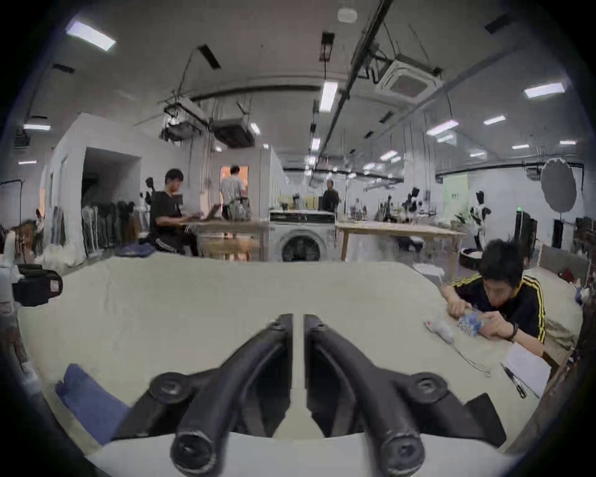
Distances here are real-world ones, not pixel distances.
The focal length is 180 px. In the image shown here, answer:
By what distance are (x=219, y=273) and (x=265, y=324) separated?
1.533 feet

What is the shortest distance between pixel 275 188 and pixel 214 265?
6.935m

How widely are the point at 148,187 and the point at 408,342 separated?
14.830 ft

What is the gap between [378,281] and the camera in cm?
79.6

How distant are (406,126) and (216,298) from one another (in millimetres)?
7919

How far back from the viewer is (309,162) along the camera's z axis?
26.997 feet

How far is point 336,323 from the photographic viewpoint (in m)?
0.490

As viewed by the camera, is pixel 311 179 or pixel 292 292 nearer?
pixel 292 292

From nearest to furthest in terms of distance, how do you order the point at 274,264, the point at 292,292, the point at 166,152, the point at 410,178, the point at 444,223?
the point at 292,292 < the point at 274,264 < the point at 444,223 < the point at 166,152 < the point at 410,178

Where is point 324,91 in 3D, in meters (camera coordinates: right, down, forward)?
(0.558, -3.121, 2.875)

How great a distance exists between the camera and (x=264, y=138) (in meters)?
7.988

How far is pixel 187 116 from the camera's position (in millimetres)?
4059

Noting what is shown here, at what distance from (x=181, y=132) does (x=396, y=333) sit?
680.2cm

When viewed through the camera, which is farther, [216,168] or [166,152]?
[216,168]

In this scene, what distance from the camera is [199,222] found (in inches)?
64.04

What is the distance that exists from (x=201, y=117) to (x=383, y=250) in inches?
238.79

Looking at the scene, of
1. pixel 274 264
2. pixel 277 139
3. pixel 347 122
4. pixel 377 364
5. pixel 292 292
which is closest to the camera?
pixel 377 364

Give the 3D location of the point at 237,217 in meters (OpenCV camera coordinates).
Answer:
(-0.611, -0.213, 1.716)

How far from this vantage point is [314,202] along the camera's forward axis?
8394 millimetres

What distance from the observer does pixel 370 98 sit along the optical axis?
15.840 ft

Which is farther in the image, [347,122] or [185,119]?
[347,122]

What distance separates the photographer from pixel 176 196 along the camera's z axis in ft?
15.656

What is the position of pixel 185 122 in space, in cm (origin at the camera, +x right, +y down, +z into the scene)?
(-350.1, -361.1, 400.0)
